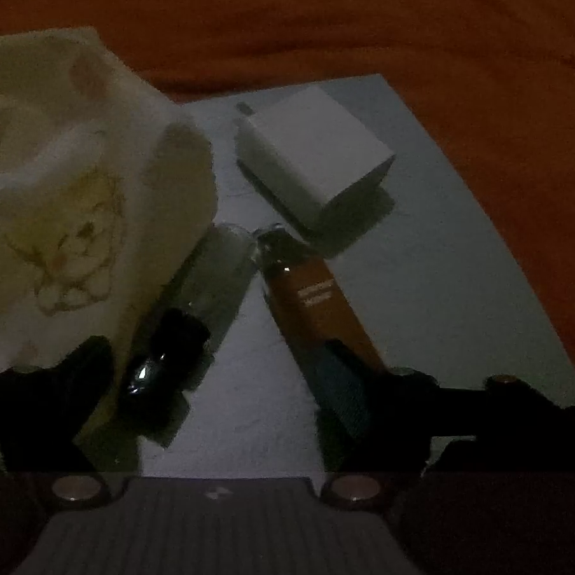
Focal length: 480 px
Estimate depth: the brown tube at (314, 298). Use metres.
0.177 m

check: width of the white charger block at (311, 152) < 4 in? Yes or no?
yes

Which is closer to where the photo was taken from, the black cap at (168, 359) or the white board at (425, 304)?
the black cap

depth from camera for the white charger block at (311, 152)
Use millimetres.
215 mm

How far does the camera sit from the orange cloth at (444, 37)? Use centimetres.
37.7 cm

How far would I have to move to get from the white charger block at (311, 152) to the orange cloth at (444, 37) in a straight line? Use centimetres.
27.3 cm

